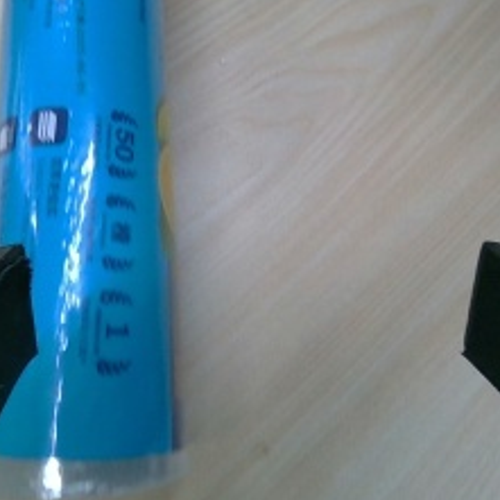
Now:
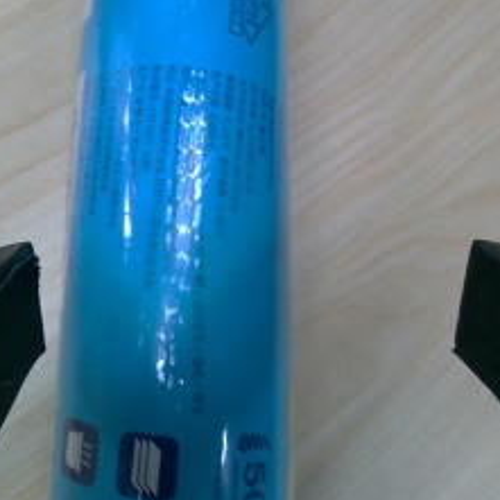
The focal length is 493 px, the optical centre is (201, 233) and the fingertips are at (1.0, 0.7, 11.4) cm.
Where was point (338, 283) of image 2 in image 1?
[228, 102]
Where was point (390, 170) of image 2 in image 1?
[265, 24]
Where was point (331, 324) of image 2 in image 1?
[224, 131]
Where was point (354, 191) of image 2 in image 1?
[236, 39]
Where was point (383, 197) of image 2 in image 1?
[261, 42]
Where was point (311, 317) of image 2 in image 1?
[206, 126]
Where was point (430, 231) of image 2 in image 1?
[301, 64]
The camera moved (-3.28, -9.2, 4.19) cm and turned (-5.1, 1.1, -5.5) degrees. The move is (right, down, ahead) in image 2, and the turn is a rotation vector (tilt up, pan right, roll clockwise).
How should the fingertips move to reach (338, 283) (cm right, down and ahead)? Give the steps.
Match in image 1: (228, 102)
Lens distortion: small
Without the rotation = (228, 102) rotated by (5.1, -1.1, 5.5) degrees = (234, 57)
Parallax in y = 57 - 283 = -226 px
Pixels from centre = 57 - 233 = -176 px
Depth = (focal length * move down - pixels from centre * move ahead) / parallax = (493 * (-9.2) - (-176) * 4.19) / (-226) = (-4535.6 - (-737.44)) / (-226) = -3798.16 / (-226) = 16.8 cm
Right of the camera = (x - centre x) * depth / focal length = (338 - 201) * 16.8 / 493 = 4.7 cm
Down from the camera = (y - centre y) * depth / focal length = (283 - 233) * 16.8 / 493 = 1.7 cm
Offset = (right, down, depth) - fingertips = (4.7, 1.7, 16.8) - (1.0, 0.7, 11.4) = (3.7, 1.0, 5.4) cm
Between the fingers? no
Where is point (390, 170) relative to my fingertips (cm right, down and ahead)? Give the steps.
Match in image 1: (265, 24)
Lens distortion: small
Without the rotation = (265, 24) rotated by (5.1, -1.1, 5.5) degrees = (281, -22)
Parallax in y = -22 - 170 = -192 px
Pixels from centre = -22 - 233 = -255 px
Depth = (focal length * move down - pixels from centre * move ahead) / parallax = (493 * (-9.2) - (-255) * 4.19) / (-192) = (-4535.6 - (-1068.45)) / (-192) = -3467.15 / (-192) = 18.1 cm
Right of the camera = (x - centre x) * depth / focal length = (390 - 201) * 18.1 / 493 = 6.9 cm
Down from the camera = (y - centre y) * depth / focal length = (170 - 233) * 18.1 / 493 = -2.3 cm
Offset = (right, down, depth) - fingertips = (6.9, -2.3, 18.1) - (1.0, 0.7, 11.4) = (5.9, -3.0, 6.7) cm
Between the fingers? no
